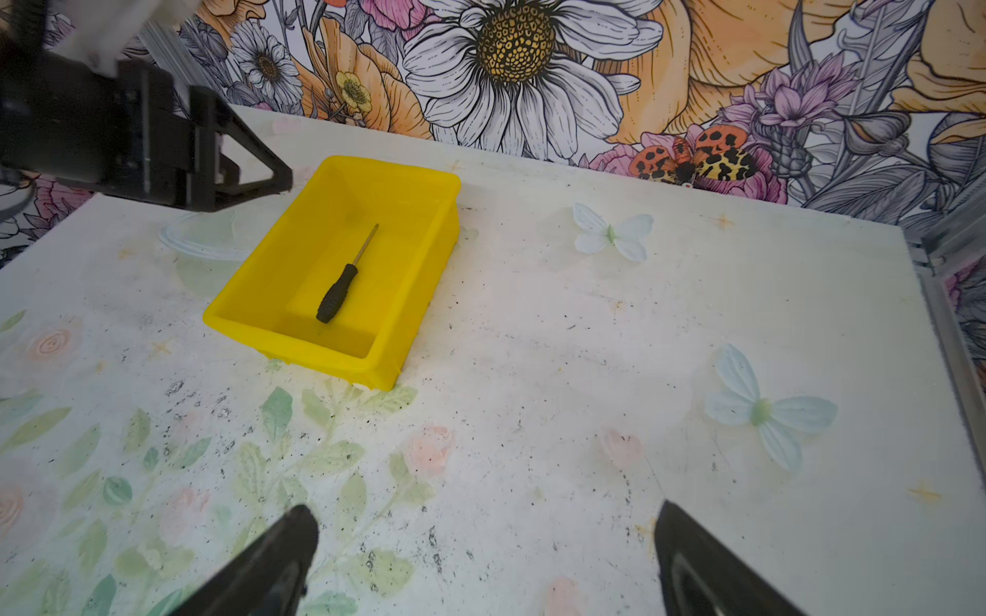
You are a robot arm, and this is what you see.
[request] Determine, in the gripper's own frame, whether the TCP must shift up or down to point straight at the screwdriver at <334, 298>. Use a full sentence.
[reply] In the gripper's own frame, pointing straight at the screwdriver at <334, 298> requires the gripper to move down.
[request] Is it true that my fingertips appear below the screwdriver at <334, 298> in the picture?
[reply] Yes.
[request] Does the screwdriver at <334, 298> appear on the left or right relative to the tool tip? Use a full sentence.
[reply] In this image, the screwdriver at <334, 298> sits on the gripper's left.
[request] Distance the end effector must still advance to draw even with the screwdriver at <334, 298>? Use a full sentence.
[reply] Counting only the direction the gripper points, the screwdriver at <334, 298> is ahead of the jaw tips by 30.1 cm.
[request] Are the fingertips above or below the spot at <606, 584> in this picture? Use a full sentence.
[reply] The fingertips appear above the spot at <606, 584> in the picture.
